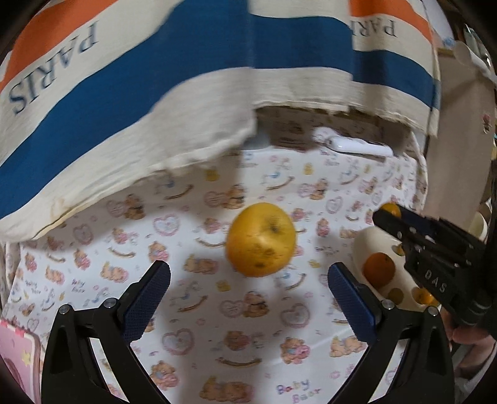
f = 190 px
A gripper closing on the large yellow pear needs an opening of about nine centimetres.
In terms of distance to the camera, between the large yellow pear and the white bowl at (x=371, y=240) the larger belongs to the white bowl.
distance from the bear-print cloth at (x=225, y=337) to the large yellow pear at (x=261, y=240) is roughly eleven centimetres
